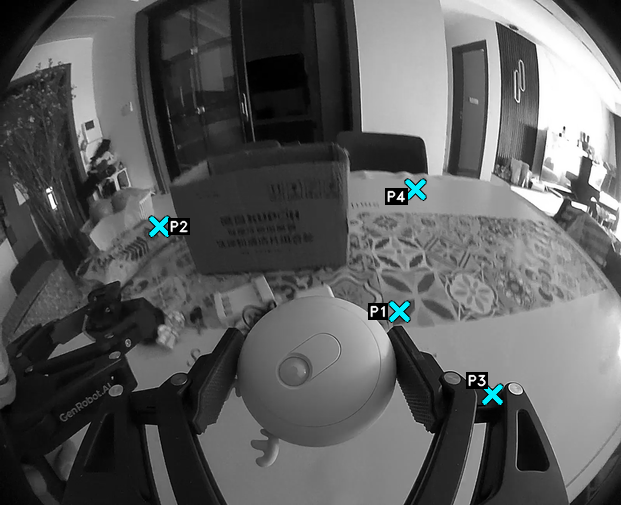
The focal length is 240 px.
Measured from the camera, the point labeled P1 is 272 millimeters away.
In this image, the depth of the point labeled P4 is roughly 582 millimeters.
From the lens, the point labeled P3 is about 60 millimeters away.
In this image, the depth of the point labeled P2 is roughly 420 millimeters.
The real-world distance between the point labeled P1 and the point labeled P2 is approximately 473 millimeters.
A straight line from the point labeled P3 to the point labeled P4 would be 619 millimeters long.
